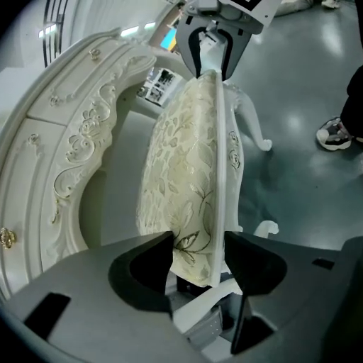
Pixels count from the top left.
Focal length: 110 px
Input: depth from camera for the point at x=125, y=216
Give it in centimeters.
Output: 53.2 cm.
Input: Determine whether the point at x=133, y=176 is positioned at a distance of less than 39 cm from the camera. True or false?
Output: False.
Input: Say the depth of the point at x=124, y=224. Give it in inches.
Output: 20.6 in.
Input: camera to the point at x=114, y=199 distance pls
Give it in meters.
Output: 0.512 m.
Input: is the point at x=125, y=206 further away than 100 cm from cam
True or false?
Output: False.
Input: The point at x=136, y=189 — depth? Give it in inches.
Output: 23.3 in.
